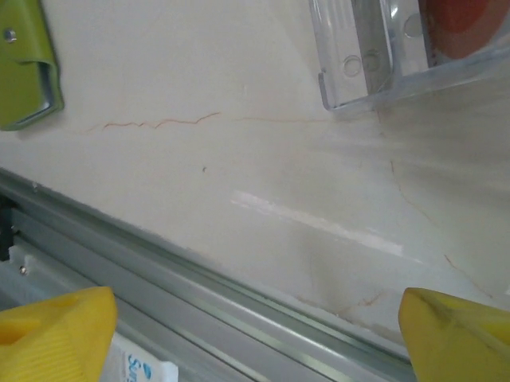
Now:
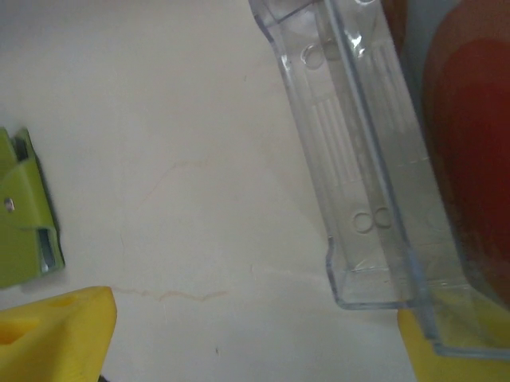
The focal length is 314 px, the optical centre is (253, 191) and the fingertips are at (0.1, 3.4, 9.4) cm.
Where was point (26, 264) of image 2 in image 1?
[26, 101]
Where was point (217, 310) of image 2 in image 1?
[208, 132]
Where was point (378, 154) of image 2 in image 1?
out of view
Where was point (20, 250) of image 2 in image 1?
[20, 85]
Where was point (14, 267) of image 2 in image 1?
[15, 103]
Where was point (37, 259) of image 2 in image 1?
[38, 92]
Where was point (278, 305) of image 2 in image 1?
[266, 120]
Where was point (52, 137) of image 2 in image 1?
out of view
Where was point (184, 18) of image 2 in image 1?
out of view
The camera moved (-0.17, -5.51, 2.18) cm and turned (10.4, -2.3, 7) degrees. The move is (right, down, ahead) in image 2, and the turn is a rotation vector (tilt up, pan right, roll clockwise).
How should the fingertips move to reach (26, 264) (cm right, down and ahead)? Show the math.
Same point in image 1: (26, 101)
Lens distortion: small
Without the rotation = (26, 101) rotated by (-10.4, 2.3, -7) degrees = (45, 187)
Shift in y = 187 − 264 = -77 px
Pixels from centre = 187 − 191 = -4 px
Depth = (focal length × move down − pixels from centre × move ahead) / shift = (314 × (-5.51) − (-4) × 2.18) / (-77) = (-1730.14 − (-8.72)) / (-77) = -1721.42 / (-77) = 22.4 cm
Right of the camera ≈ -16.5 cm
Down from the camera ≈ 5.3 cm
Offset = (right, down, depth) − fingertips = (-16.5, 5.3, 22.4) − (0.1, 3.4, 9.4) = (-16.6, 1.9, 13.0) cm
Between the fingers? no
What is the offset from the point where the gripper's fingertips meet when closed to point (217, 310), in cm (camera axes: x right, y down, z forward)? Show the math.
Same point in image 1: (208, 132)
Lens distortion: small
Without the rotation = (208, 132) rotated by (-10.4, 2.3, -7) degrees = (218, 195)
Shift in y = 195 − 310 = -115 px
Pixels from centre = 195 − 191 = 4 px
Depth = (focal length × move down − pixels from centre × move ahead) / shift = (314 × (-5.51) − 4 × 2.18) / (-115) = (-1730.14 − 8.72) / (-115) = -1738.86 / (-115) = 15.1 cm
Right of the camera = (x − centre x) × depth / focal length = (217 − 253) × 15.1 / 314 = -1.7 cm
Down from the camera = (y − centre y) × depth / focal length = (310 − 191) × 15.1 / 314 = 5.7 cm
Offset = (right, down, depth) − fingertips = (-1.7, 5.7, 15.1) − (0.1, 3.4, 9.4) = (-1.8, 2.3, 5.7) cm
Between the fingers? no
